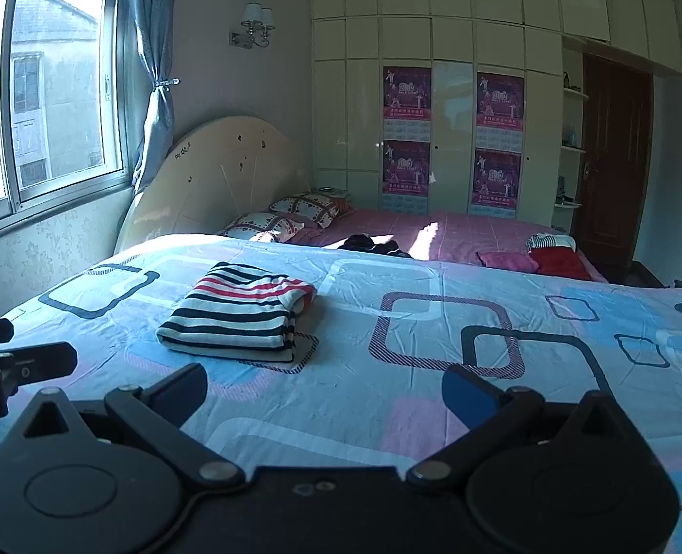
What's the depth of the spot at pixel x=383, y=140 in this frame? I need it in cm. 290.1 centimetres
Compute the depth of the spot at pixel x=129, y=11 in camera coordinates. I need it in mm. 1020 millimetres
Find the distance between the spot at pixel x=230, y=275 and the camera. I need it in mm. 704 millimetres
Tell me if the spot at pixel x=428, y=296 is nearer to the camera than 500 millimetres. No
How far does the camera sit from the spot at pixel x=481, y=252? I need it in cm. 167.8 centimetres
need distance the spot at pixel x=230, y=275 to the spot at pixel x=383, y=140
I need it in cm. 254.1 centimetres
